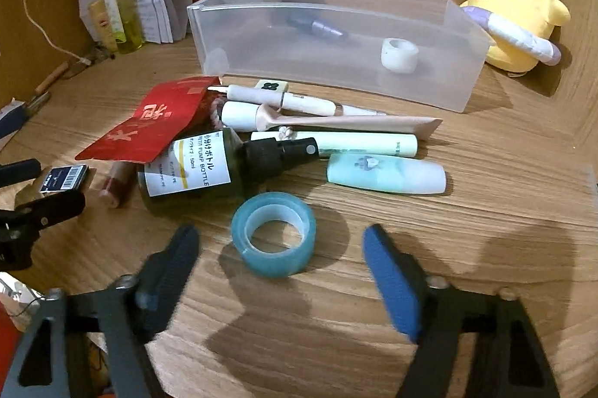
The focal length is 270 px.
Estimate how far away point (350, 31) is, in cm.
18.2
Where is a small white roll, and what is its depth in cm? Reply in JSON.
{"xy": [399, 55], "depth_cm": 18.2}
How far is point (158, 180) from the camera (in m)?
0.12
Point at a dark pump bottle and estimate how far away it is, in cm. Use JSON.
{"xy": [198, 172], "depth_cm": 12.2}
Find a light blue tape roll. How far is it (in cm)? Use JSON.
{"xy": [272, 263], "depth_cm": 11.1}
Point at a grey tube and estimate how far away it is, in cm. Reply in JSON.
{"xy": [319, 27], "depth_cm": 18.7}
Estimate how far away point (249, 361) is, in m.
0.09
